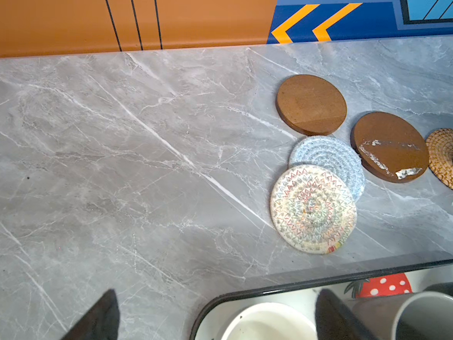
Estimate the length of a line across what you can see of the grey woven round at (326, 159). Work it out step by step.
Actual span ≈ 10.6 cm
Endpoints: (295, 144), (365, 179)
Span in the image = √((365 - 295)² + (179 - 144)²) = 78 px
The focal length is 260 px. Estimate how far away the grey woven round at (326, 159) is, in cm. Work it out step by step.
Depth = focal length · actual span / span in the image = 260 · 10.6 / 78 = 35.3 cm
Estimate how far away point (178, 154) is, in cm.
35.7
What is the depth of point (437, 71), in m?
0.477
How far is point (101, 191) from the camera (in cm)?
32.7
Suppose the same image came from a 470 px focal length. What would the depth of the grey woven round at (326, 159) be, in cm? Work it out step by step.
Depth = focal length · actual span / span in the image = 470 · 10.6 / 78 = 63.9 cm
